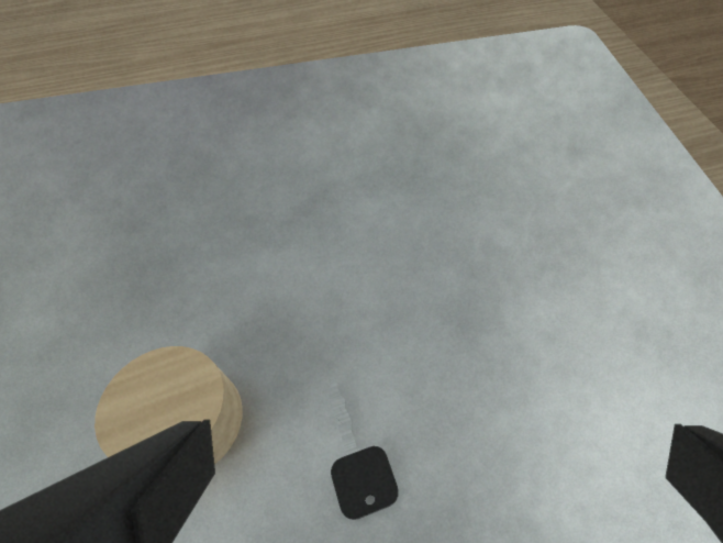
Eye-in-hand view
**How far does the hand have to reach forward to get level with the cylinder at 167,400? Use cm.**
8.6 centimetres

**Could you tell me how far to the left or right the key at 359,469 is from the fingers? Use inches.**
0.9 inches to the left

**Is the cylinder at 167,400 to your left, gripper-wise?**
yep

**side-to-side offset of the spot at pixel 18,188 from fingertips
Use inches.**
9.8 inches to the left

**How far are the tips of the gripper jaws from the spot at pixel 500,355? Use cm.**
13.4 centimetres

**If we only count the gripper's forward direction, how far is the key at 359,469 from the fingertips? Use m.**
0.084 metres

